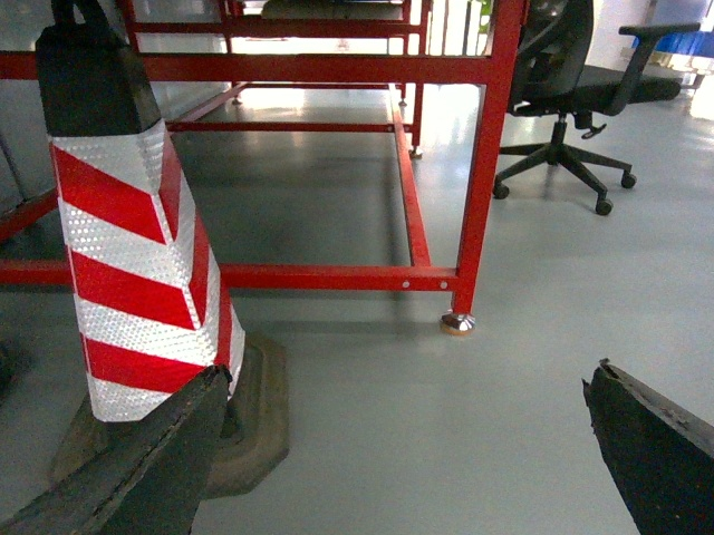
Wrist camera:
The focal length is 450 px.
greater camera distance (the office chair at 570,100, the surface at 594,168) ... The surface at 594,168
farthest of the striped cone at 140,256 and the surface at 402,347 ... The surface at 402,347
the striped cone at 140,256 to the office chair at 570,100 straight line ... 147 cm
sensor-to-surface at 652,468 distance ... 8 cm
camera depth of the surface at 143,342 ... 63 cm
